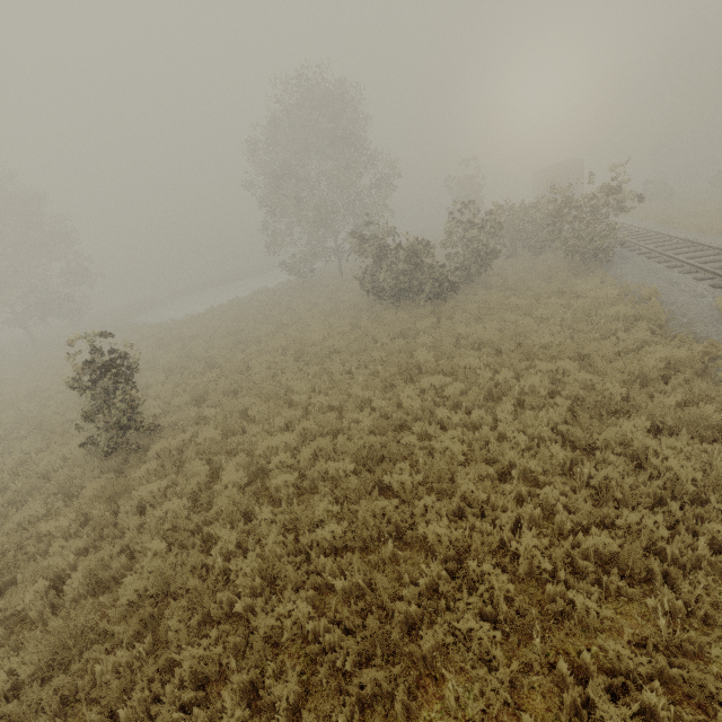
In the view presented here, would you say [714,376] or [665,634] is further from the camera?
[714,376]

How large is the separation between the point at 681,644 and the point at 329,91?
2940cm

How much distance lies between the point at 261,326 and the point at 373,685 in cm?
1836

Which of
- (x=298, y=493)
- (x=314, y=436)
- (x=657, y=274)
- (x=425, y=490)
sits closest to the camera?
(x=425, y=490)

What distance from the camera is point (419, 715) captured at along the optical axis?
12.0ft

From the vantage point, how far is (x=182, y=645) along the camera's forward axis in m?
4.46

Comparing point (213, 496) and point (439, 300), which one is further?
point (439, 300)

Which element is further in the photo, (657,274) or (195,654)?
(657,274)

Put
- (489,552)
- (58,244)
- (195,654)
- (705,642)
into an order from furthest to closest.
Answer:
(58,244)
(489,552)
(195,654)
(705,642)

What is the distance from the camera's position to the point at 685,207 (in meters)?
25.7

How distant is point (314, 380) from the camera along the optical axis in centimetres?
1187

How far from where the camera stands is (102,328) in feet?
113

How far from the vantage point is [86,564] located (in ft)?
20.1

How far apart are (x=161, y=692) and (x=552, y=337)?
37.0 feet

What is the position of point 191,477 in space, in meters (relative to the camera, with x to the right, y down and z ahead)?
(-3.83, 2.63, 8.14)

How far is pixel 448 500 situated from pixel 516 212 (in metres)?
22.2

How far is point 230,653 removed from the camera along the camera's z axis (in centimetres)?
468

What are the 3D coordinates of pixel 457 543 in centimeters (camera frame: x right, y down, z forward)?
(137, 259, 514)

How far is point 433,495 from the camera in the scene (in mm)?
5938

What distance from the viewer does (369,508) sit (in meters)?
5.79
